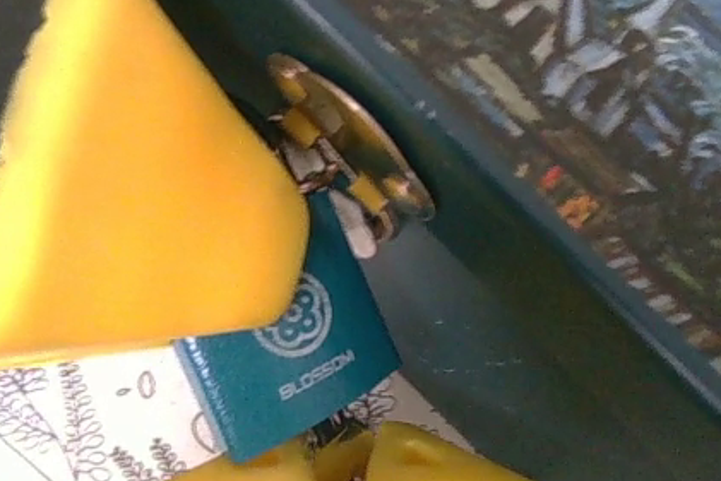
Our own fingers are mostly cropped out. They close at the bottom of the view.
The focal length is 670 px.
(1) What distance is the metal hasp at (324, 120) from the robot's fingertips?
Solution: 5.2 centimetres
